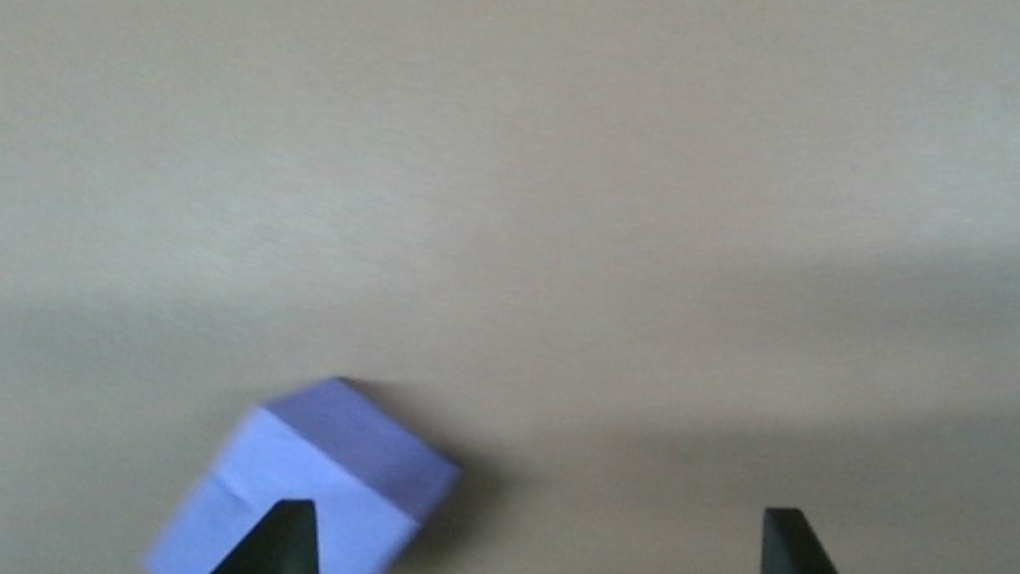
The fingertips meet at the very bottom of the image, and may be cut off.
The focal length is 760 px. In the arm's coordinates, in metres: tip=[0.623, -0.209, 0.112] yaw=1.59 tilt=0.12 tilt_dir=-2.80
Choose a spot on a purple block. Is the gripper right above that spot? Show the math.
Purple block: pixel (319, 446)
Where the gripper would land: (574, 437)
Gap right in the picture ≈ -0.073 m
Gap up in the picture ≈ 0.009 m
Picture right, in the arm's axes = (cos(yaw), sin(yaw)) = (cos(1.59), sin(1.59)) = (-0.019, 1.000)
Picture up, in the arm's axes = (-sin(yaw), cos(yaw)) = (-1.000, -0.019)
Move = gap right · picture right + gap up · picture up = -0.073 · (-0.019, 1.000) + 0.009 · (-1.000, -0.019) = (-0.008, -0.073) m
Goal = tip + move = (0.623, -0.209) + (-0.008, -0.073) = (0.615, -0.282) m
Length of the move = √((-0.008)² + (-0.073)²) = 0.073 m
Lined up (within 0.02 m)? 0.073 ≥ 0.02, so no
